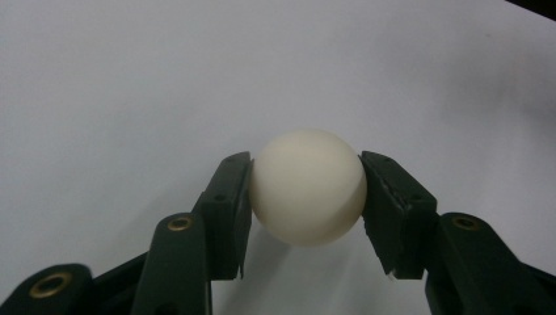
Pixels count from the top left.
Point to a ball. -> (308, 188)
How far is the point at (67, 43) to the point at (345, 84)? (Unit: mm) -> approx. 181 mm
